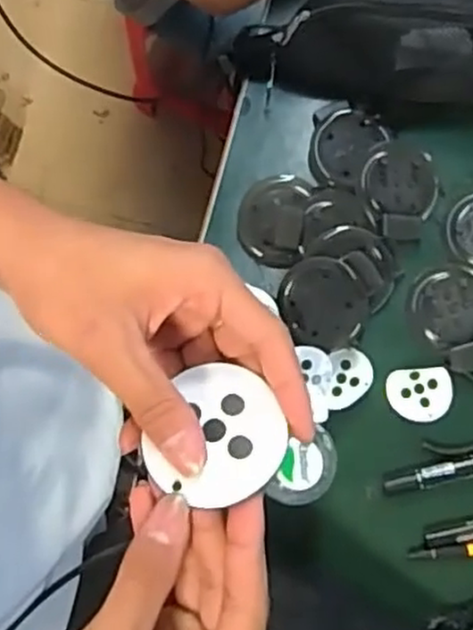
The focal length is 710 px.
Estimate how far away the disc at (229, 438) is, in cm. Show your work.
Opposite edges: (141, 438), (289, 437)
Physical size: about 6.4 cm
Size in the image = sqrt((289 - 141)^2 + (438 - 437)^2) = 148 px
Depth = focal length * physical size / size in the image = 710 * 6.4 / 148 = 30.7 cm
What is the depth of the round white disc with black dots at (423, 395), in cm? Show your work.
Opposite edges: (385, 394), (453, 394)
Physical size: about 6.5 cm
Size in the image = 453 - 385 = 68 px
Depth = focal length * physical size / size in the image = 710 * 6.5 / 68 = 67.9 cm
